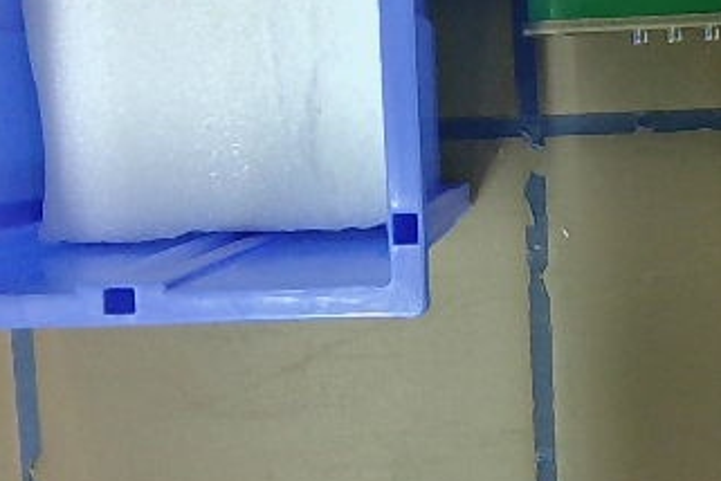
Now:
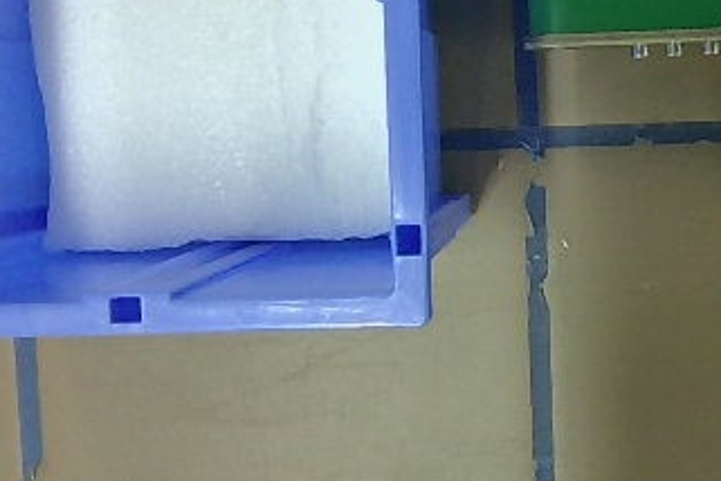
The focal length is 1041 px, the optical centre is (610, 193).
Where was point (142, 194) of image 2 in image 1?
[138, 185]
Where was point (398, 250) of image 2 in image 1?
[395, 239]
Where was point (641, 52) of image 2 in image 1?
[640, 38]
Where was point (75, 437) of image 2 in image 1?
[73, 430]
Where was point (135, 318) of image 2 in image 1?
[129, 309]
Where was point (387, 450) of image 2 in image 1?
[387, 442]
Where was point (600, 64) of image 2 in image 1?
[600, 50]
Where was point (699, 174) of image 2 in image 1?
[701, 162]
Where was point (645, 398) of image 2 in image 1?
[647, 389]
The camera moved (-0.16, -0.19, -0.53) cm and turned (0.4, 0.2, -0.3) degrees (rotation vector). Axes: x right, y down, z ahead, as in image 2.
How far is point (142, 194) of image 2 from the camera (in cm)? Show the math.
Same point in image 1: (138, 185)
Lens distortion: small
Without the rotation = (138, 185) rotated by (-0.4, -0.2, 0.3) degrees = (134, 190)
Parallax in x = 134 - 142 = -8 px, too small to triangulate
Estimated depth ≈ 44.6 cm
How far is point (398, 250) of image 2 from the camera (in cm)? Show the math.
Same point in image 1: (395, 239)
Lens distortion: small
Without the rotation = (395, 239) rotated by (-0.4, -0.2, 0.3) degrees = (391, 245)
Parallax in x = 391 - 398 = -7 px, too small to triangulate
Estimated depth ≈ 34.8 cm
